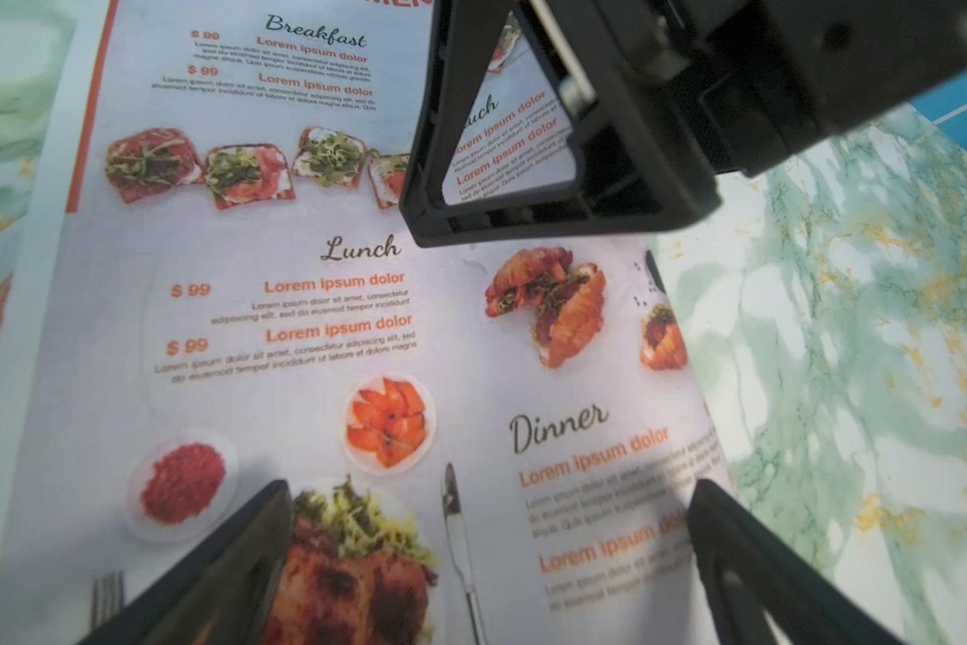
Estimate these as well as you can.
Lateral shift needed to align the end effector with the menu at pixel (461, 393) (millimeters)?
left by 7

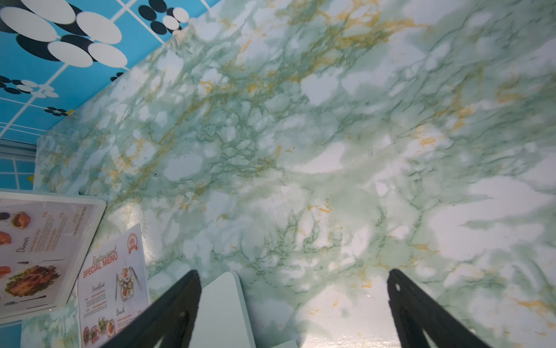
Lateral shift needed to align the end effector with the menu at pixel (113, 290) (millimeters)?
left by 301

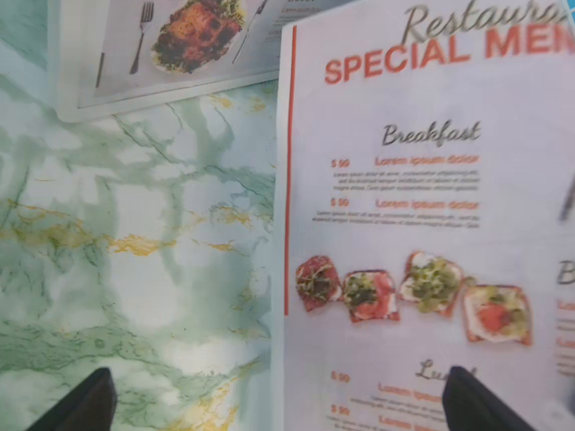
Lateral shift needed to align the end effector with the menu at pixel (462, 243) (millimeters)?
right by 88

